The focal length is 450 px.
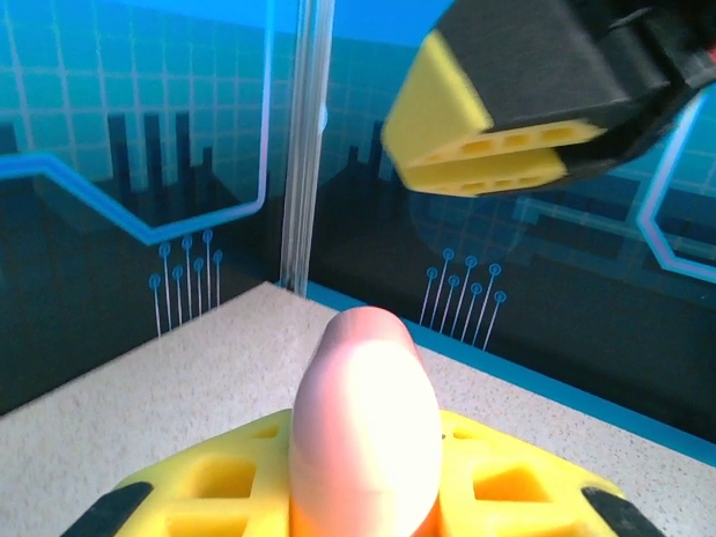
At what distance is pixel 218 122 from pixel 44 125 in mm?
216

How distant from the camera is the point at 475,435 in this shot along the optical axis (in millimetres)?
75

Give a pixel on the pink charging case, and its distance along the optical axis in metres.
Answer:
[364,446], 0.054 metres

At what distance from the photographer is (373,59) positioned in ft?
2.148

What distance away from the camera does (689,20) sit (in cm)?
12.1

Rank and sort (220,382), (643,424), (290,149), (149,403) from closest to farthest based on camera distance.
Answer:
1. (149,403)
2. (220,382)
3. (643,424)
4. (290,149)

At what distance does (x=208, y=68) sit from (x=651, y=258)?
1.964ft

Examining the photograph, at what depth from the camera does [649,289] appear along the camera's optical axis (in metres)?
0.565

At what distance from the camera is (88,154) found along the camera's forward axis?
18.19 inches

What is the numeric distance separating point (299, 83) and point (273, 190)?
0.170 metres

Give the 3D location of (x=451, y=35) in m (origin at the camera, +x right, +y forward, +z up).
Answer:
(0.027, 0.129, 0.067)

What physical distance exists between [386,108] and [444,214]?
17.9 centimetres

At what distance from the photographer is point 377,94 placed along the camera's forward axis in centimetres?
66.8

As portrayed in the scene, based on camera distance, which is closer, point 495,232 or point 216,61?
point 216,61

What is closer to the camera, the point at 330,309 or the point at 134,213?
the point at 134,213

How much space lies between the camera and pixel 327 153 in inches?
29.18

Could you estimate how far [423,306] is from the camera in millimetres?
740

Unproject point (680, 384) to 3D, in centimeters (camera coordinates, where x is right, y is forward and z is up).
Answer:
(41.9, 57.7, -15.1)
